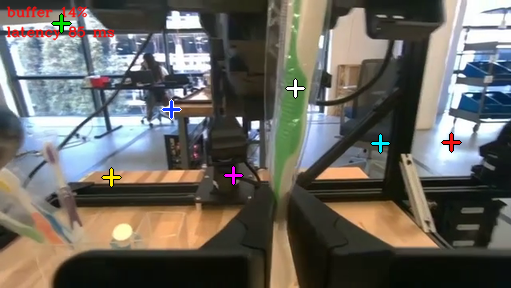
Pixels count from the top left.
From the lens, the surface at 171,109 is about 176 centimetres away.
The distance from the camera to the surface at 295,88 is 9 centimetres.
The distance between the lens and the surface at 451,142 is 336 centimetres.
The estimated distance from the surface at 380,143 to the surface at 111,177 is 215 centimetres.
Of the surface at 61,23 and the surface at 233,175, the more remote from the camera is the surface at 61,23.
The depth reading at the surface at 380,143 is 225 centimetres.
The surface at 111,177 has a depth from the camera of 68 centimetres.
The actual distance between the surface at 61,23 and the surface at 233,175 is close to 506 centimetres.
